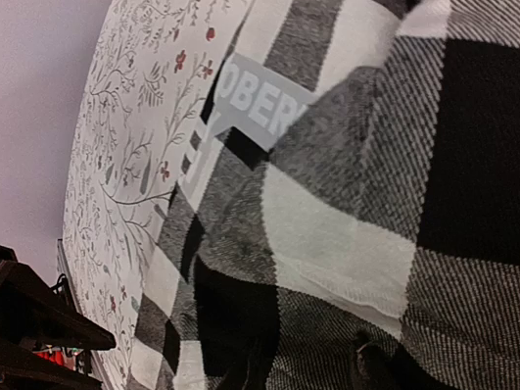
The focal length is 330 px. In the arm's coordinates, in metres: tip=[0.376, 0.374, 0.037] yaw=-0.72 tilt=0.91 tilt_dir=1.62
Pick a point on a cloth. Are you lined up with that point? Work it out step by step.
Cloth: at (424, 214)
Spot straight below the gripper: (305, 348)
Gap right in the picture ~ 0.039 m
Gap up in the picture ~ 0.039 m
Picture right, in the arm's axes = (cos(yaw), sin(yaw)) = (cos(-0.72), sin(-0.72)) = (0.752, -0.659)
Picture up, in the arm's axes = (-sin(yaw), cos(yaw)) = (0.659, 0.752)
Move = gap right * picture right + gap up * picture up = 0.039 * (0.752, -0.659) + 0.039 * (0.659, 0.752) = (0.055, 0.004) m
New position = tip + move = (0.376, 0.374) + (0.055, 0.004) = (0.431, 0.378) m
Distance to move = sqrt(0.055**2 + 0.004**2) = 0.055 m
Lined up (within 0.02 m)? 0.055 >= 0.02, so no
